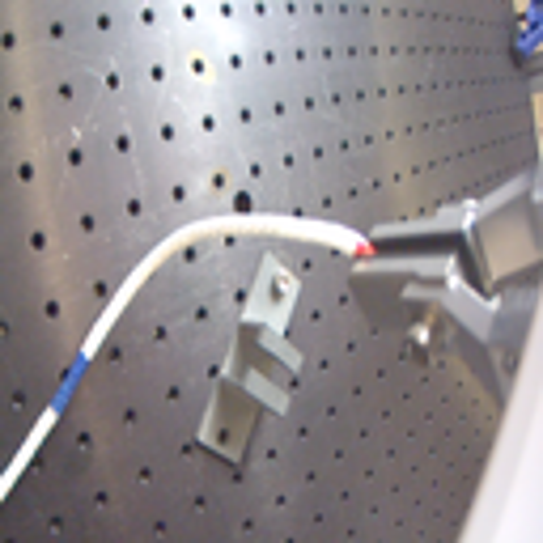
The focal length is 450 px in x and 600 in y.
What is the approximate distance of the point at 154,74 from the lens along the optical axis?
24.0 cm

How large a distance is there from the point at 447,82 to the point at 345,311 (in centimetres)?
20.7

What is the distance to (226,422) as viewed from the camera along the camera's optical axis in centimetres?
24.0

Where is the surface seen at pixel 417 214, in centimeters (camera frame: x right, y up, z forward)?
(11.4, 3.6, 34.4)

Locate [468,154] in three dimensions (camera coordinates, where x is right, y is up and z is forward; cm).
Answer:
(18.5, 8.6, 39.4)

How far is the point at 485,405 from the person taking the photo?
40.9 centimetres

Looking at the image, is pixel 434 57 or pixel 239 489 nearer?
pixel 239 489

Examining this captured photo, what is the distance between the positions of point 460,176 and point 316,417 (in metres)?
0.22

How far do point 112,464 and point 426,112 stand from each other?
0.31 m

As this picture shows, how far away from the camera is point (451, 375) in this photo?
1.216 feet

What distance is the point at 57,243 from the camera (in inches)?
7.53

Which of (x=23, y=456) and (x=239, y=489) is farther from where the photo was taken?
(x=239, y=489)

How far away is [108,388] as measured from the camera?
20.4cm

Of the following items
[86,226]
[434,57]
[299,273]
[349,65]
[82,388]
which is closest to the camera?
[82,388]

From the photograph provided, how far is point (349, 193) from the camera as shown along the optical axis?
304mm

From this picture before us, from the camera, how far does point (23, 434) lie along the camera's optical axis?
0.589 feet

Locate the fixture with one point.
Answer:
[256, 358]

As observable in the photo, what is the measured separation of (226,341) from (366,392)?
0.12 meters

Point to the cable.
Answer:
(159,252)
